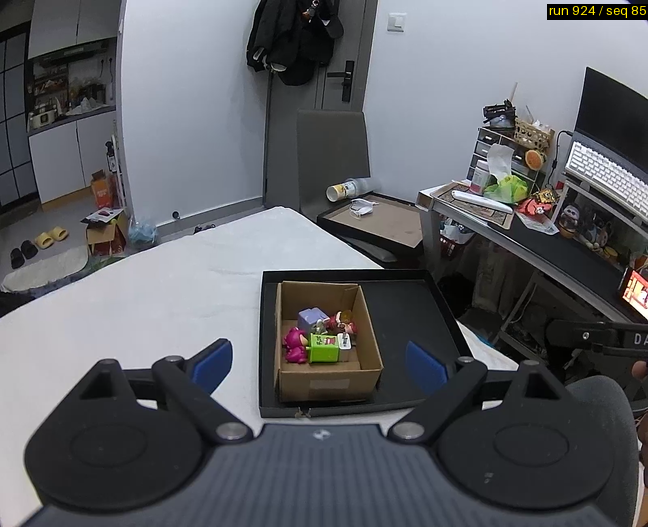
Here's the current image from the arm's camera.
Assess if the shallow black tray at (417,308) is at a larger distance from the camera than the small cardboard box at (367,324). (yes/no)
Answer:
Yes.
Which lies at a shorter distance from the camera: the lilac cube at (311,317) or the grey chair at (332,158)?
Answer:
The lilac cube.
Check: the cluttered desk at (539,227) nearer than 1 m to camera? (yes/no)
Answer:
Yes.
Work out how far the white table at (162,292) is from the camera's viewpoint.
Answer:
0.619 m.
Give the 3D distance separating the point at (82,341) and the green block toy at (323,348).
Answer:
0.497 m.
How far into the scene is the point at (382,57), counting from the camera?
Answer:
1.000 m.
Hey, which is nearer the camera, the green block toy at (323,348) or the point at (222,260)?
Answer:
The green block toy at (323,348).
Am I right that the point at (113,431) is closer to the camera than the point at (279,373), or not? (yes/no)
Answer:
Yes.
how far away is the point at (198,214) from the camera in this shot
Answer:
1.721 m.
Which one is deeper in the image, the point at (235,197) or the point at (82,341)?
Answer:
The point at (235,197).
